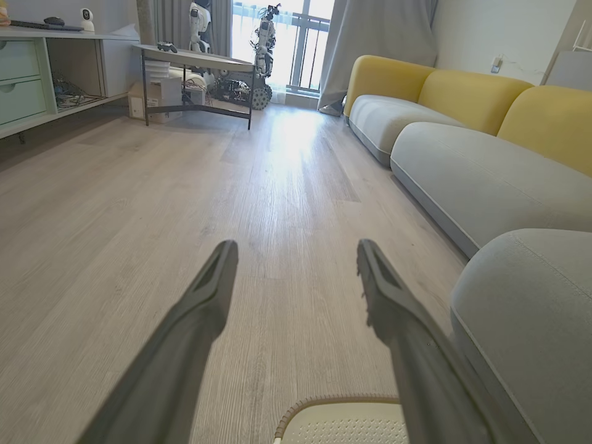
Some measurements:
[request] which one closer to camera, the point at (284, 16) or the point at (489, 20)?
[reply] point at (489, 20)
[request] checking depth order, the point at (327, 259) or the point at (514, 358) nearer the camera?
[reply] point at (514, 358)
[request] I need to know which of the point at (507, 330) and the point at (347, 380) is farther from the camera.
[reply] point at (347, 380)
